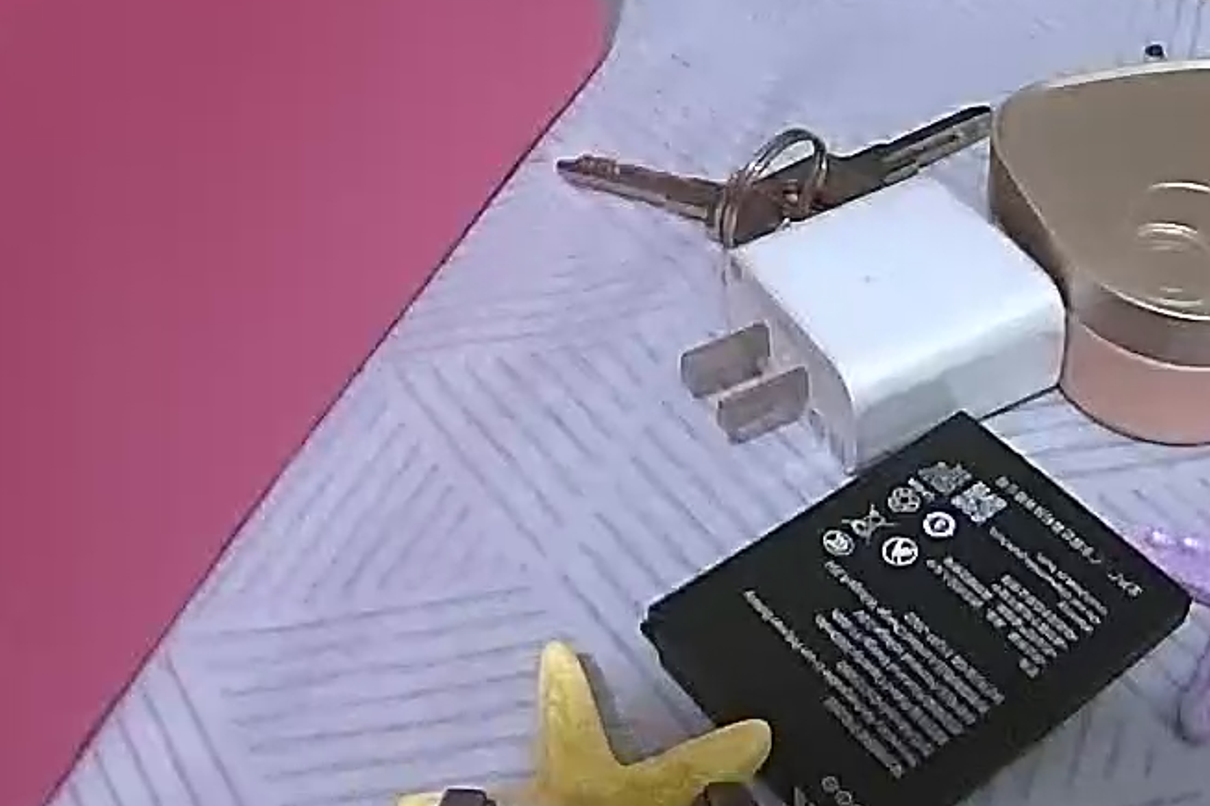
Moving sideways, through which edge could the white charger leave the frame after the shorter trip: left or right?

right

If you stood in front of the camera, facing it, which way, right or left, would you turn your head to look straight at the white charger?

left

